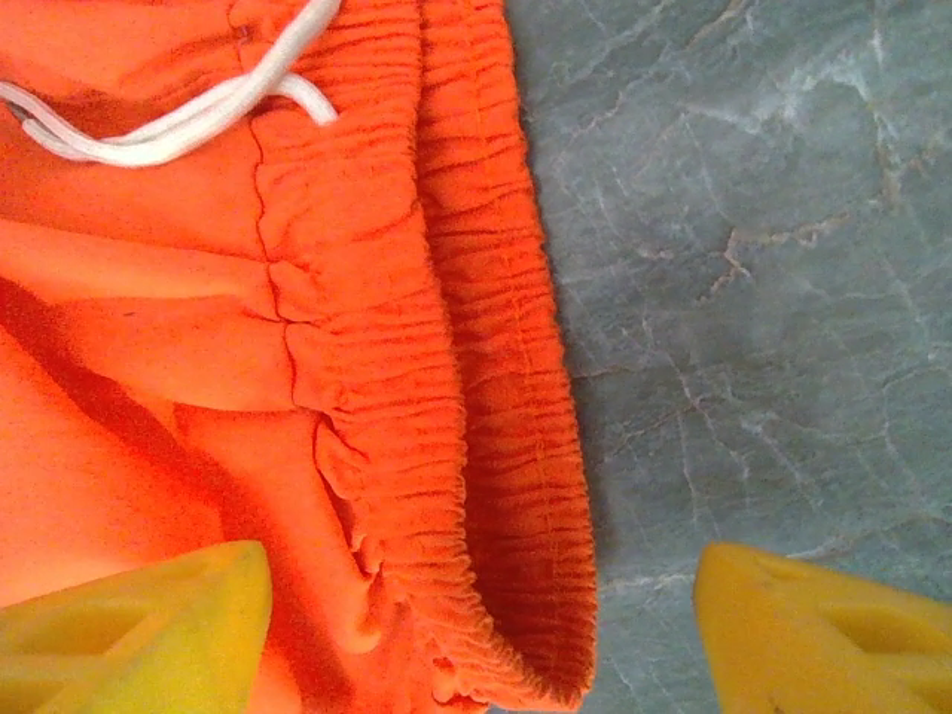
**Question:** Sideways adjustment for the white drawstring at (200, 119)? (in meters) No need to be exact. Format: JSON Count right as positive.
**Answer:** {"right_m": -0.06}

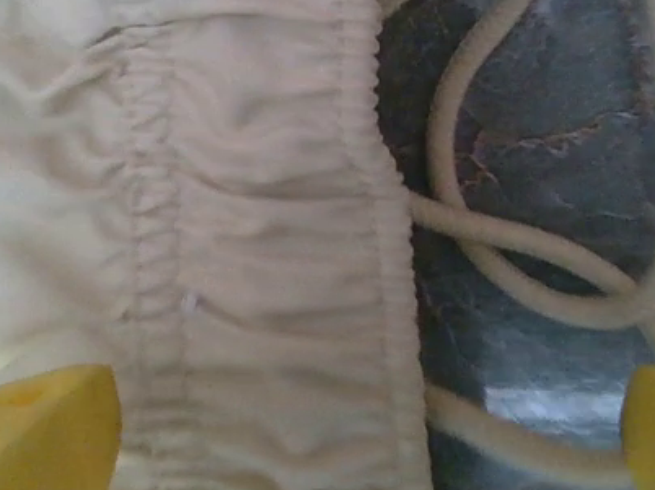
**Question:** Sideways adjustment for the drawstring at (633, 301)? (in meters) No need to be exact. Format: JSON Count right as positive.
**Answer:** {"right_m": 0.05}

